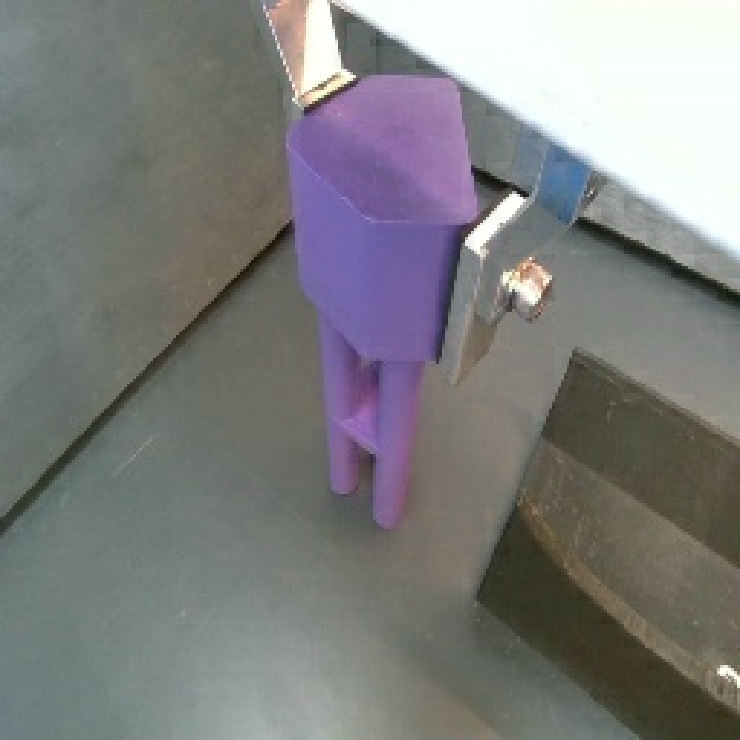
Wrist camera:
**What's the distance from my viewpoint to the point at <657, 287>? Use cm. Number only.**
30.5

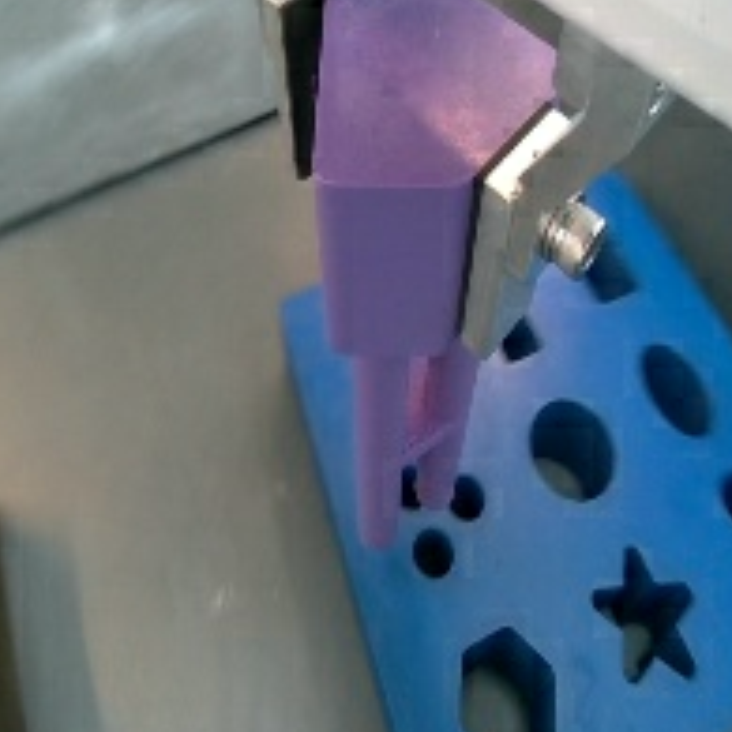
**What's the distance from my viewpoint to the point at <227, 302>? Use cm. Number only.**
39.5

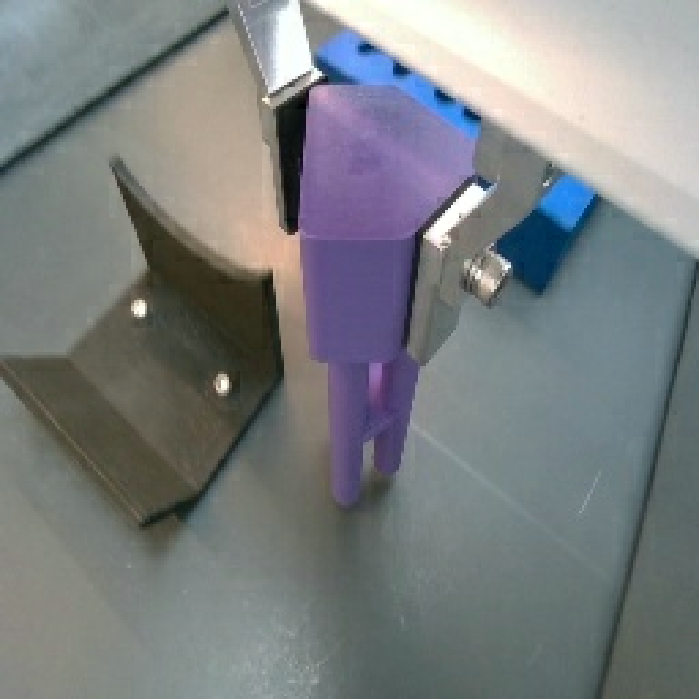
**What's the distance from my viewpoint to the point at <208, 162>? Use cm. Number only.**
36.4

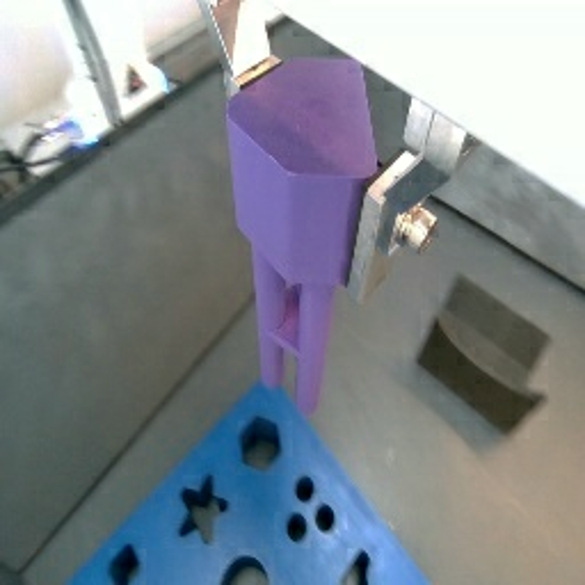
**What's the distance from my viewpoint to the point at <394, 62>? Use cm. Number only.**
8.0

